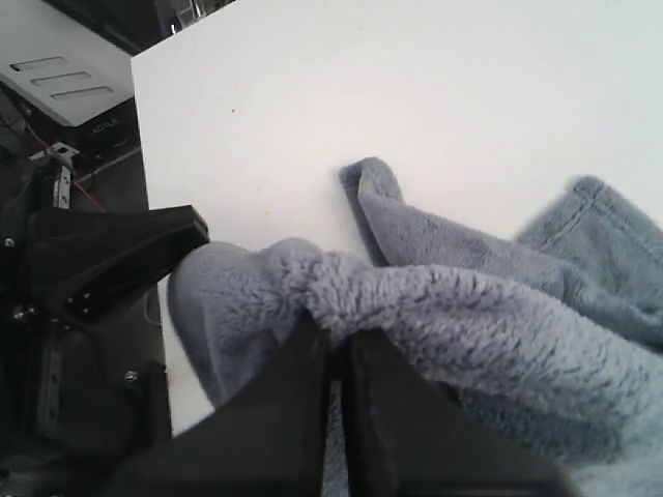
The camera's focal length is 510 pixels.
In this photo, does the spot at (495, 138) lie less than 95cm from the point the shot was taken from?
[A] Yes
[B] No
[A] Yes
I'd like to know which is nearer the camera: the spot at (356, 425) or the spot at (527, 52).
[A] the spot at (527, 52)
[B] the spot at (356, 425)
[B] the spot at (356, 425)
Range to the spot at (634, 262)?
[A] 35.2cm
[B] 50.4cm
[A] 35.2cm
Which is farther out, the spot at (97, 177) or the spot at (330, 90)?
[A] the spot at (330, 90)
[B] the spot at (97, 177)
[B] the spot at (97, 177)
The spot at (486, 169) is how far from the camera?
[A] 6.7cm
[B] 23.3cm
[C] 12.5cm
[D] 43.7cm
[D] 43.7cm
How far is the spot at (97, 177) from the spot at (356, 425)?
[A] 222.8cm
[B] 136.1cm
[A] 222.8cm
